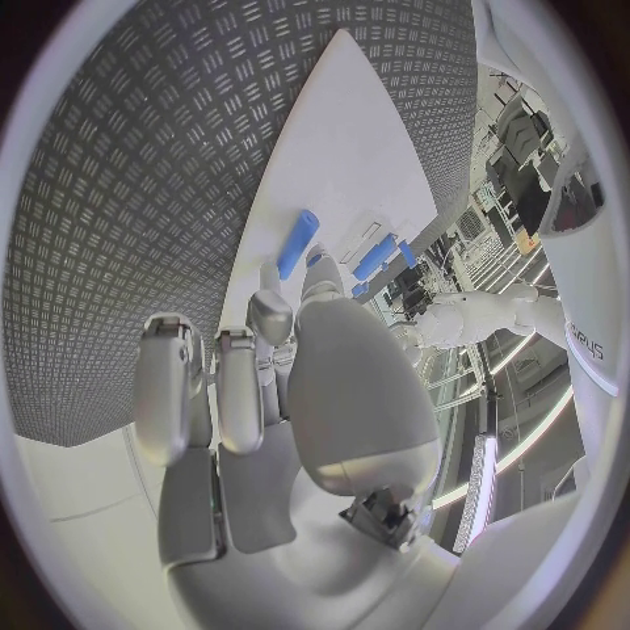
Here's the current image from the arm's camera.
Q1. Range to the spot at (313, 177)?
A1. Roughly 9.4 centimetres from the viewpoint.

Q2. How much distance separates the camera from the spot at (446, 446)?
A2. 169.1 centimetres.

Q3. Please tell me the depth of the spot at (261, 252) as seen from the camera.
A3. Close to 12.5 centimetres.

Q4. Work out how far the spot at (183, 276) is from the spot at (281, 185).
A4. About 7.9 centimetres.

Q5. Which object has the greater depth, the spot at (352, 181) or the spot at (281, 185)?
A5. The spot at (352, 181) is further away.

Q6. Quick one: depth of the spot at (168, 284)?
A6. Approximately 9.5 centimetres.

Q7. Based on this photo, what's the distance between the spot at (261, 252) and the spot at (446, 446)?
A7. approx 284.6 centimetres

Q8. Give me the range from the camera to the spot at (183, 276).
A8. It's about 10.0 centimetres away.

